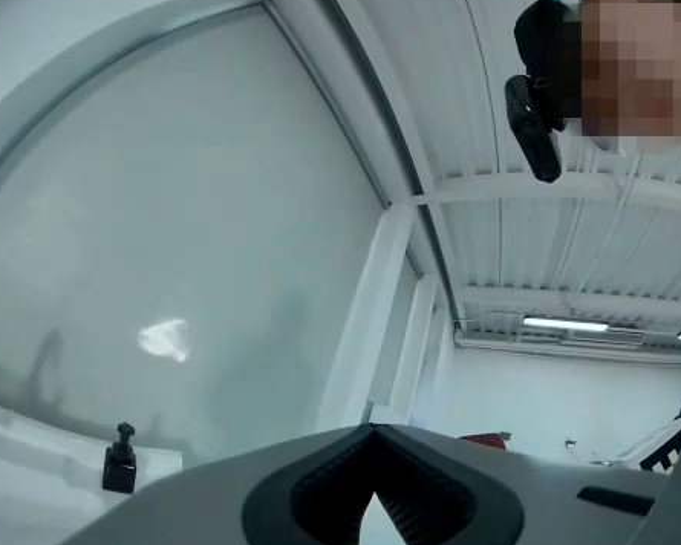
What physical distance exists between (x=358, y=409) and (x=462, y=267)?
2305 mm

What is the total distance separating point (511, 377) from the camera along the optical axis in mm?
3118

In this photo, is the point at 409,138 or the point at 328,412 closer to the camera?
the point at 328,412

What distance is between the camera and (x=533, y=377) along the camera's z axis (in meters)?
2.919

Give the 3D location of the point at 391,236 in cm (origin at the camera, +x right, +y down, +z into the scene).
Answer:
(37.2, -27.5, 171.2)

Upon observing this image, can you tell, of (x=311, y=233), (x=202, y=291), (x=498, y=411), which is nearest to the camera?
(x=202, y=291)

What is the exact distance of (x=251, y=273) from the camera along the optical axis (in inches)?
35.32

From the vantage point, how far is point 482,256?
2.427 metres

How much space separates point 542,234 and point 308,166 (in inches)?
87.89

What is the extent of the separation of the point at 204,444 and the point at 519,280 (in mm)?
3402

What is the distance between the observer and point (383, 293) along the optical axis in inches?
59.16

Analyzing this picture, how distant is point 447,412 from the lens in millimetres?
3298

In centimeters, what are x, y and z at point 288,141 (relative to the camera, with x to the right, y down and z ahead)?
(-25.4, -62.9, 107.1)

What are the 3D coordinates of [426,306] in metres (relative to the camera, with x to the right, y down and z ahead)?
(0.935, 0.361, 2.388)

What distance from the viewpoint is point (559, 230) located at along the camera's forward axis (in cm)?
167.8

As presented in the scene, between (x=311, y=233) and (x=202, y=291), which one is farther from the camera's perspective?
(x=311, y=233)

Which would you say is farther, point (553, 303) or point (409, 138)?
point (553, 303)

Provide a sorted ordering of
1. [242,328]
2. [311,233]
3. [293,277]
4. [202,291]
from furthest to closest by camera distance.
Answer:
[311,233] → [293,277] → [242,328] → [202,291]

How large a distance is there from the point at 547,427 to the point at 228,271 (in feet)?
15.657

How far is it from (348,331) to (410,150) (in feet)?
4.387

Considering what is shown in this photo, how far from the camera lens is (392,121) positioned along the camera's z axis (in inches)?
61.58

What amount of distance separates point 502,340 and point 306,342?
403.9 centimetres

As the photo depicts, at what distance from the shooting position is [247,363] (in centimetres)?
84.0
